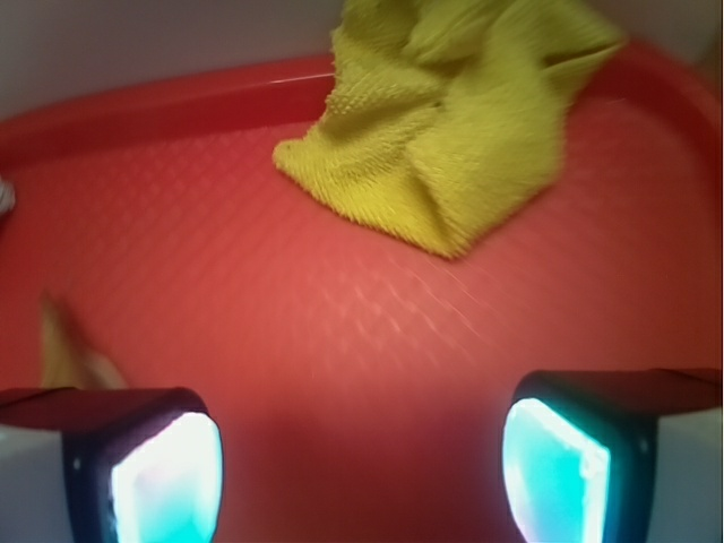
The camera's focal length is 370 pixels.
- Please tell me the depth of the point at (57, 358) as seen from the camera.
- 14.1 cm.
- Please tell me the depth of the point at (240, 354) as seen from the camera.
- 13.5 cm.
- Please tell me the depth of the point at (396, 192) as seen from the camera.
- 13.1 cm.
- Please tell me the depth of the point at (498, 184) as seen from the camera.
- 11.5 cm.
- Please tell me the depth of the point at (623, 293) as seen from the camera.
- 12.1 cm.
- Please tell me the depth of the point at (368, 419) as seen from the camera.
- 12.5 cm.
